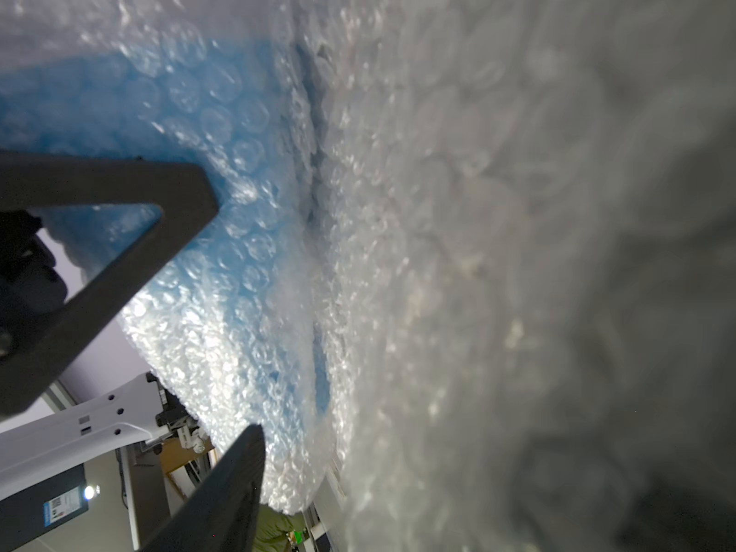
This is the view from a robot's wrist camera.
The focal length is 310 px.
### Checking: how far is the spot at (100, 486) from my camera right now (centimetres)? Roughly is fine.
72

### Tell me the distance from the viewpoint to the spot at (171, 56). Answer in centimetres. Roughly is fine.
7

### The spot at (106, 287) or the spot at (240, 306): which one is nearer the camera?
spot at (106, 287)

### Find the depth of the spot at (254, 499). Answer in centimetres. Roughly is fine.
9

### For this image, determine the depth of the spot at (137, 90). Answer in centimetres. Roughly is fine.
7

### what depth is the spot at (123, 487) at
Answer in centimetres. Roughly is fine.
74

### Please give distance of the spot at (123, 487) from the spot at (100, 486). Answer in centimetres. Roughly is fine.
5

